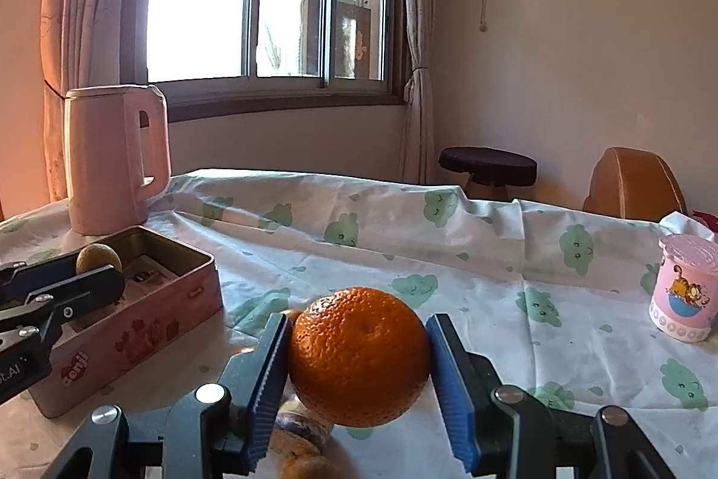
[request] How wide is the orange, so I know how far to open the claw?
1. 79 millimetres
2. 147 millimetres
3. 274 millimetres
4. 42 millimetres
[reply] 4
